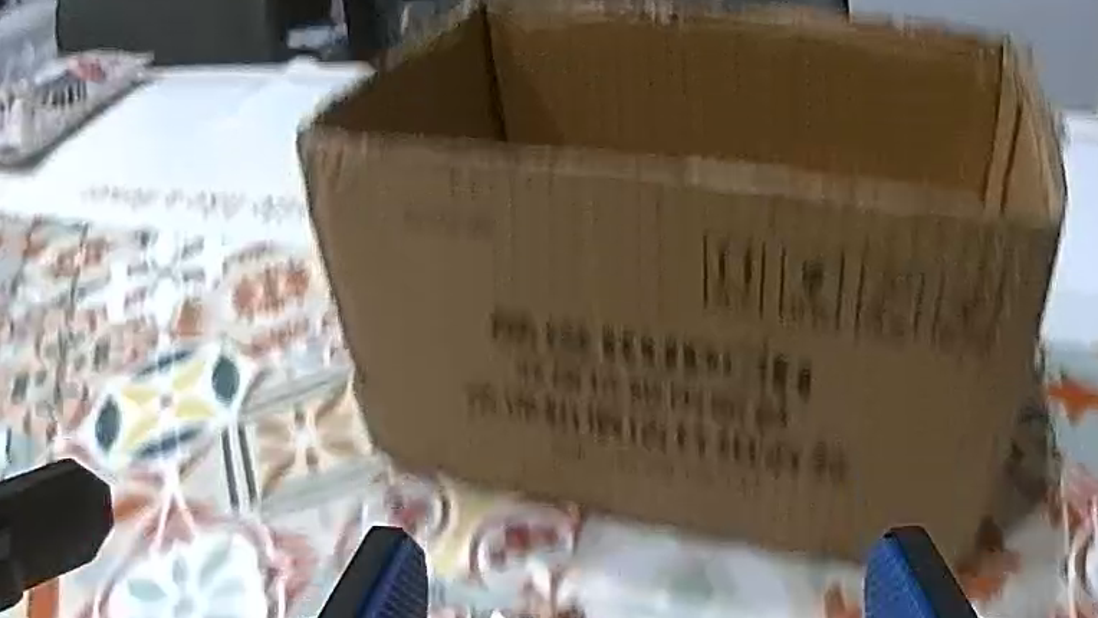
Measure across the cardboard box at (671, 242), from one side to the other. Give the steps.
Actual span ~ 20.3 cm
Opposite edges: (631, 517), (706, 9)
Span in the image = sqrt((706 - 631)**2 + (517 - 9)**2) = 514 px
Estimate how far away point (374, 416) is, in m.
0.334
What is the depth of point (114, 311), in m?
0.461
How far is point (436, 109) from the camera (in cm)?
35.1
